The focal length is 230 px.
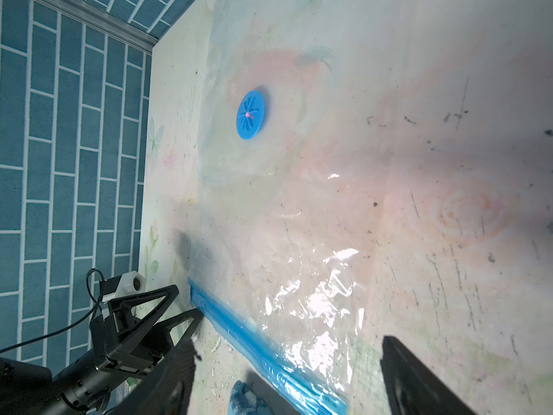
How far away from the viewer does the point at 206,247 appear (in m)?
0.361

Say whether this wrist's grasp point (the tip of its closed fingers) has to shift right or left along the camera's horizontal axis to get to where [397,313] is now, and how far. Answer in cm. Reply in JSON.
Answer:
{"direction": "right", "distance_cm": 8.4}

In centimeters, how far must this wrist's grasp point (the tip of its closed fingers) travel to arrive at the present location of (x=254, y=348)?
19.5

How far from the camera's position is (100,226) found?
59.6 cm

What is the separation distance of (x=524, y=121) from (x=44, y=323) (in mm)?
840

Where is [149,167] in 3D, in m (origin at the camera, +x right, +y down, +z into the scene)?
(-0.311, -0.090, 0.581)

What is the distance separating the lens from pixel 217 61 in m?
0.364

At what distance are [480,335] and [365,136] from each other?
5.60 inches

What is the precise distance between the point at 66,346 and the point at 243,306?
1.914 ft

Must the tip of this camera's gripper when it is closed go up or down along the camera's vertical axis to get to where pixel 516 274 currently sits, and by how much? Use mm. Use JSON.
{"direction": "up", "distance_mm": 20}

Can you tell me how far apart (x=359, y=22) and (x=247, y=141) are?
0.162 m

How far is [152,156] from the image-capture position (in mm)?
568

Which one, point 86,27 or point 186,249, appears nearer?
point 186,249

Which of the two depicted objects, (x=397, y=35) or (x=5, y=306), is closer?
(x=397, y=35)

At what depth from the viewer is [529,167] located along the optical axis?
12.1 cm

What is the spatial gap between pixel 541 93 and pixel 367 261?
131 millimetres

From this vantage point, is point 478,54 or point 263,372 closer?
point 478,54

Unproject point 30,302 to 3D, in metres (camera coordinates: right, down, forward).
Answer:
(-0.545, 0.197, 0.523)

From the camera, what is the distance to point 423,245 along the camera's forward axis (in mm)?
154

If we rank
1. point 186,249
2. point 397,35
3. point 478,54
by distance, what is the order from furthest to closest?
point 186,249 > point 397,35 > point 478,54

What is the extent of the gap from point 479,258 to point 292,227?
0.478ft

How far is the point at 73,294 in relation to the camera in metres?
0.571

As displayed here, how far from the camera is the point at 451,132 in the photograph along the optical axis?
0.147m

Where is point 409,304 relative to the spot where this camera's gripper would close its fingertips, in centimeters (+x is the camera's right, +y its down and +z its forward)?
(8.9, 0.9, 6.4)

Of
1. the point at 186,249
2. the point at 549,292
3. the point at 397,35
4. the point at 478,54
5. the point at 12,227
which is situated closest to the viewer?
the point at 549,292

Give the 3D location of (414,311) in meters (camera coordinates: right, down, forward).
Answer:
(0.094, 0.066, 0.155)

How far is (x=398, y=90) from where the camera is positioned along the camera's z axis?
171 millimetres
